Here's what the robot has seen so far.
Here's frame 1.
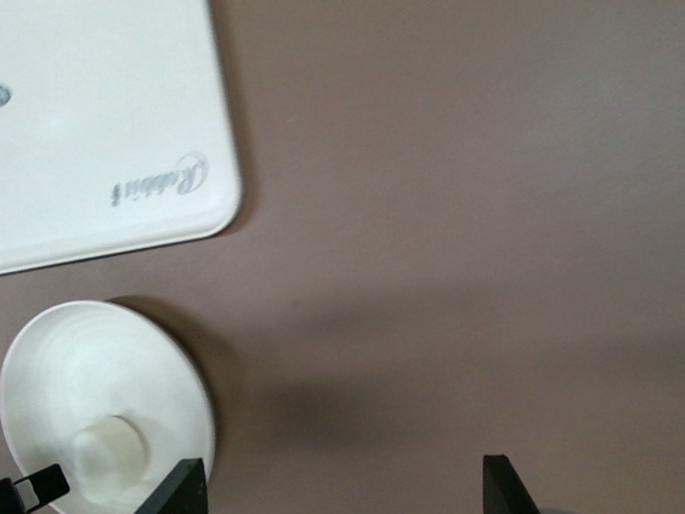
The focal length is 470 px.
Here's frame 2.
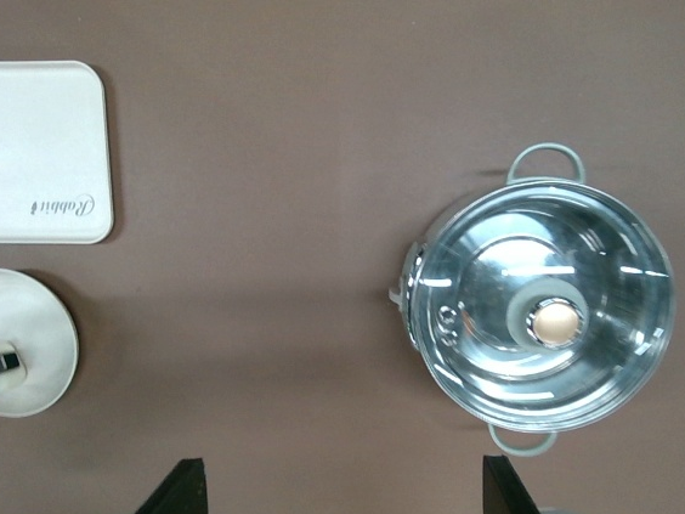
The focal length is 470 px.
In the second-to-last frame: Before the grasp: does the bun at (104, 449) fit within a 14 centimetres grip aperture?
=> Yes.
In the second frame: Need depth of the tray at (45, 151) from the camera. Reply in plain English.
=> Somewhere near 58.5 centimetres.
